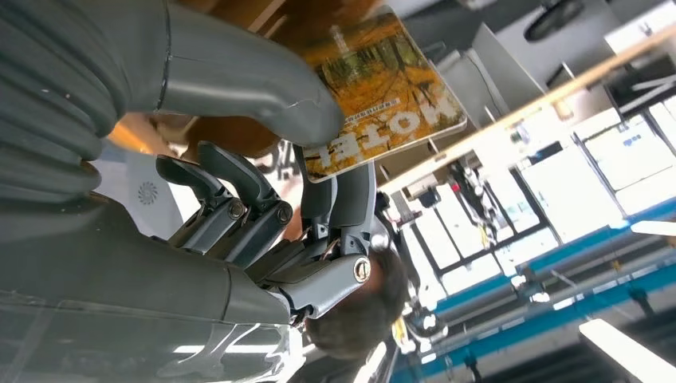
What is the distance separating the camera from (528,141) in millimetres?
2876

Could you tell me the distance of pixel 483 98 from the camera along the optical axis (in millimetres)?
2996

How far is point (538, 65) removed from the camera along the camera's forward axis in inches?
106.34

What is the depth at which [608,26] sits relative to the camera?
2611mm

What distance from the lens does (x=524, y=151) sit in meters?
2.878

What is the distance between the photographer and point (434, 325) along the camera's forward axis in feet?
6.579

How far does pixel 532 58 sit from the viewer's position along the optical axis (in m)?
2.719
